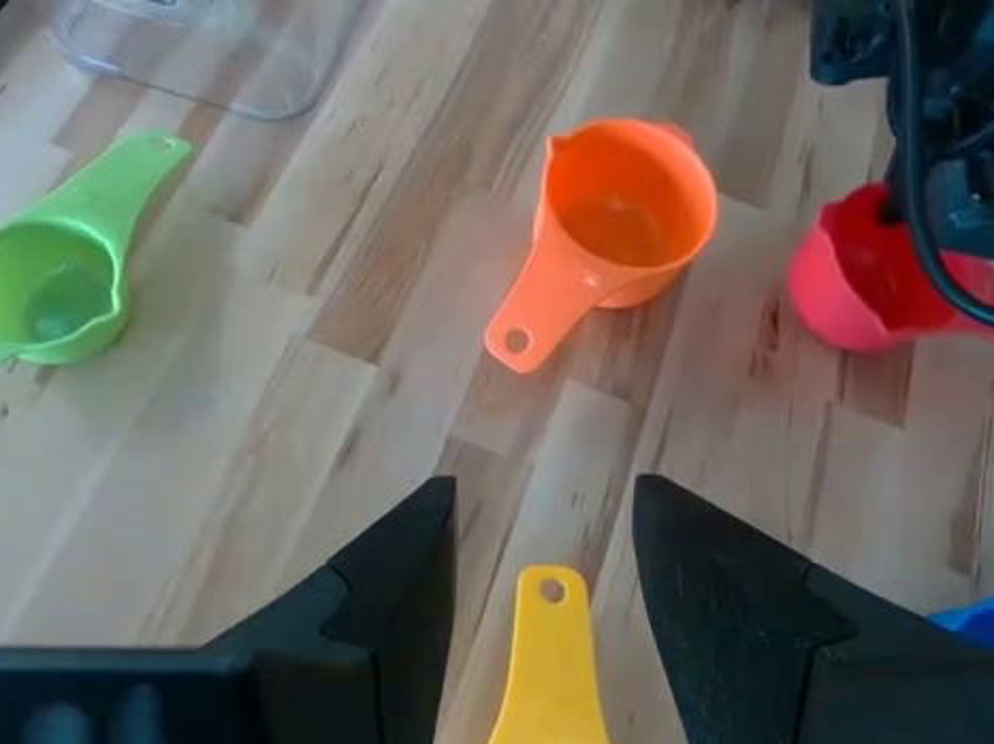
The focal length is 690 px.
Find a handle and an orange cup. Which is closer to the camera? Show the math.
Handle: at (551, 723), depth ≈ 25.5 cm
Orange cup: at (626, 220), depth ≈ 38.0 cm
Depths: 25.5 < 38.0
Answer: handle
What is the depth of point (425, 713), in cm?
8.0
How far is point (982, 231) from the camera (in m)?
0.243
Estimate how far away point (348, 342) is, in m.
0.339
